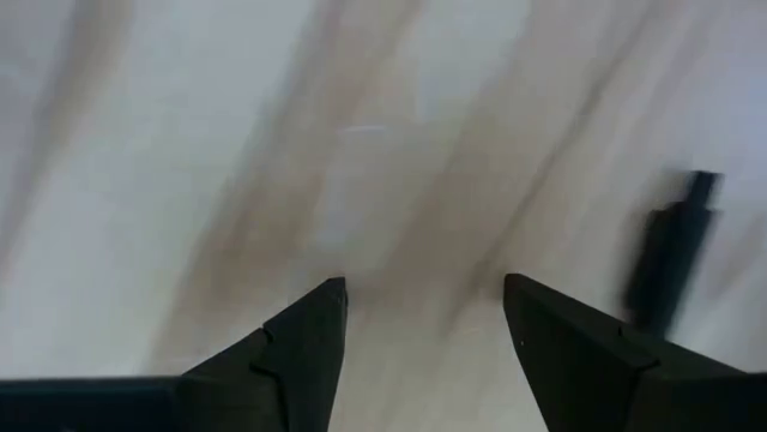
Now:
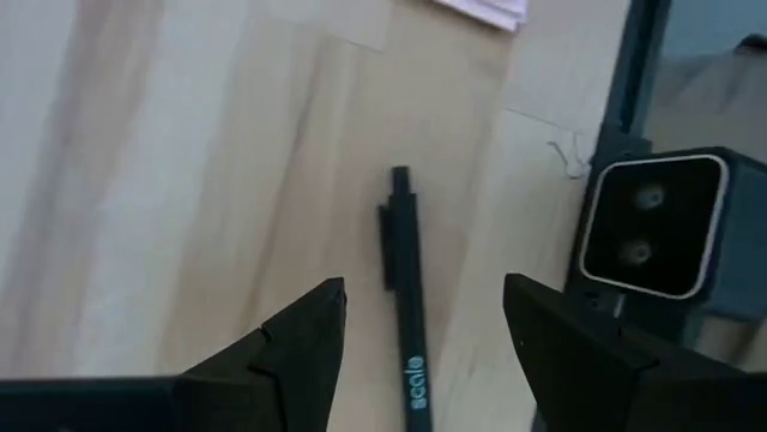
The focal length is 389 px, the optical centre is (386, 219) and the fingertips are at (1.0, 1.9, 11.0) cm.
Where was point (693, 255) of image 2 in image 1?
out of view
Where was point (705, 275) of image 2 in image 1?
out of view
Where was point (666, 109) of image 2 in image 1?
out of view
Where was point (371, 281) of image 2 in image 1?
[608, 296]
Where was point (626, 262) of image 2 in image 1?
out of view
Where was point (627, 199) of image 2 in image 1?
out of view
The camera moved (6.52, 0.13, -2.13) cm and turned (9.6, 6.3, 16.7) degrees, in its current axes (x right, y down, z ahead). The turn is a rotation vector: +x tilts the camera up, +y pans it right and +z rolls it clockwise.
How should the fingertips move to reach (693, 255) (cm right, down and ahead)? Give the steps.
Same point in image 1: out of view, so can't triangulate
Estimated depth ≈ 10.6 cm
Right of the camera = (x - centre x) × depth / focal length = (693 - 386) × 10.6 / 389 = 8.4 cm
Down from the camera = (y - centre y) × depth / focal length = (255 - 219) × 10.6 / 389 = 1.0 cm
From the fingertips = (right, down, depth) - fingertips = (8.4, 1.0, 10.6) - (1.0, 1.9, 11.0) = (7.4, -0.9, -0.4) cm
Between the fingers? no
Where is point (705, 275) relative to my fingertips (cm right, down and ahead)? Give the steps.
Same point in image 1: out of view, so can't triangulate
Estimated depth ≈ 10.3 cm
Right of the camera ≈ 8.6 cm
Down from the camera ≈ 1.5 cm
From the fingertips = (right, down, depth) - fingertips = (8.6, 1.5, 10.3) - (1.0, 1.9, 11.0) = (7.6, -0.4, -0.7) cm
Between the fingers? no
